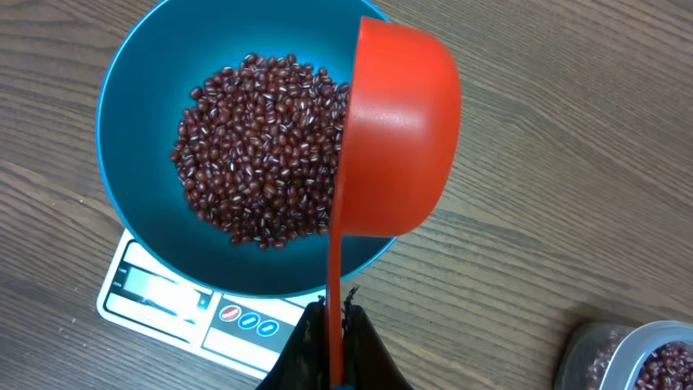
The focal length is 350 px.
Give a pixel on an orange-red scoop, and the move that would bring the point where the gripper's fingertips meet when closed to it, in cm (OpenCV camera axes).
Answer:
[401,141], offset (1.6, -4.9, 0.4)

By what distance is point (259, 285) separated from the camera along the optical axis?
0.180 m

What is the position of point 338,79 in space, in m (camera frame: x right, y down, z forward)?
(-0.003, -0.076, 0.234)

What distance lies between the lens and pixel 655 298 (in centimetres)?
29.8

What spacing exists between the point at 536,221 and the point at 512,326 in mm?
89

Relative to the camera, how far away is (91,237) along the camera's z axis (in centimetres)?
25.9

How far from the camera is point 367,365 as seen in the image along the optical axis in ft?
0.201

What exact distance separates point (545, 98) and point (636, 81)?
0.088 metres

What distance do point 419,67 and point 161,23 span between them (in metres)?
0.144

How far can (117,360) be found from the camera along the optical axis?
0.256 metres

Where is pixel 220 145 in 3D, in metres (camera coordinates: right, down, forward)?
(-0.075, -0.029, 0.215)

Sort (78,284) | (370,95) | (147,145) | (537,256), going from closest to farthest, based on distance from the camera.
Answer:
(370,95)
(147,145)
(78,284)
(537,256)

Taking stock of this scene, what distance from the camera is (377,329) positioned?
10.81 inches

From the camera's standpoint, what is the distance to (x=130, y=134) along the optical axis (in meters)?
0.186

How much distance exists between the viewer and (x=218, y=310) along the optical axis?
24.7 cm

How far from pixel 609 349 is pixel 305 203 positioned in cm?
22.5

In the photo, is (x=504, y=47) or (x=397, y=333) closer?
(x=397, y=333)

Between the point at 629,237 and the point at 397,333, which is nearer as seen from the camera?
the point at 397,333
